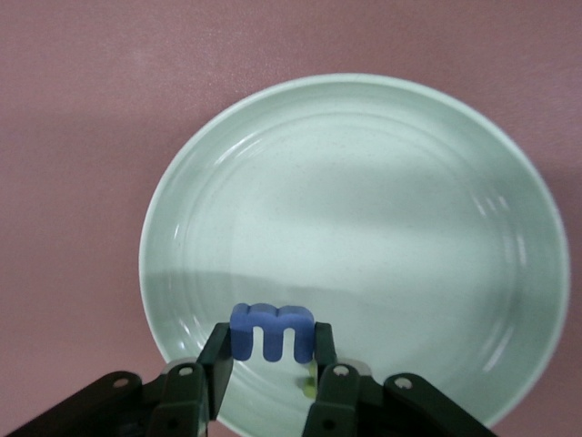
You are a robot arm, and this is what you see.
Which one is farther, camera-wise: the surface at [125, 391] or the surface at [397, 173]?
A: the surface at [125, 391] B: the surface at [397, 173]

B

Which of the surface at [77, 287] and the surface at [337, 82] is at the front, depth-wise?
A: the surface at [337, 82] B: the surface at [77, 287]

A

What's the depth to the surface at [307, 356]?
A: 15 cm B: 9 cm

A

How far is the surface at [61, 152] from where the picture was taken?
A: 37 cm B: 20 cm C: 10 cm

B

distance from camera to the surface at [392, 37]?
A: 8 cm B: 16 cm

B

